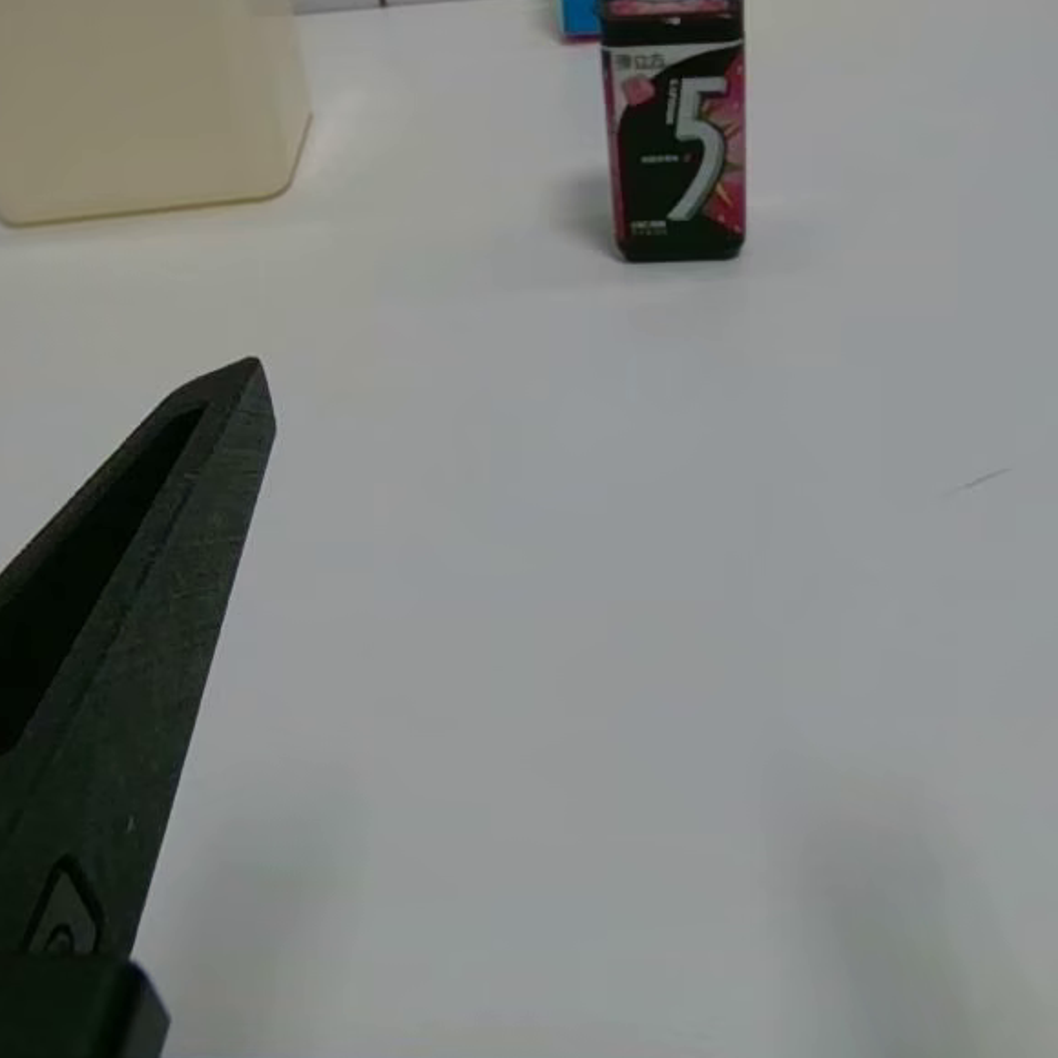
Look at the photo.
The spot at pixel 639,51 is 2.8 inches above the table.
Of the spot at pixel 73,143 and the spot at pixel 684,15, the spot at pixel 73,143 is lower.
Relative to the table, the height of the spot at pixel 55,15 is 3.0 inches.
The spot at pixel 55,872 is 5.2 inches above the table.
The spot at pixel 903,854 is 0.0 inches above the table.
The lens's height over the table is 7.7 inches.
